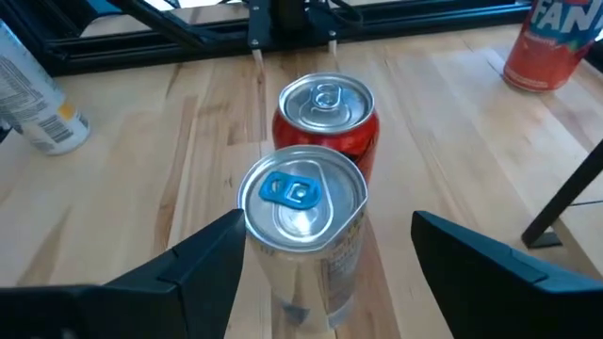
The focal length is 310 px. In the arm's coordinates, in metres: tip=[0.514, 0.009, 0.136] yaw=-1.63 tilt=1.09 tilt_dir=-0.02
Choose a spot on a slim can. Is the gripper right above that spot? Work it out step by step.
Slim can: pixel (301, 217)
Spot straight below the gripper: (336, 242)
Gap right in the picture ≈ -0.014 m
Gap up in the picture ≈ 0.009 m
Picture right, in the arm's axes = (cos(yaw), sin(yaw)) = (cos(-1.63), sin(-1.63)) = (-0.059, -0.998)
Picture up, in the arm's axes = (-sin(yaw), cos(yaw)) = (0.998, -0.059)
Move = gap right · picture right + gap up · picture up = -0.014 · (-0.059, -0.998) + 0.009 · (0.998, -0.059) = (0.010, 0.013) m
Goal = tip + move = (0.514, 0.009) + (0.010, 0.013) = (0.524, 0.022) m
Length of the move = √(0.010² + 0.013²) = 0.016 m
Lined up (within 0.02 m)? 0.016 < 0.02, so yes
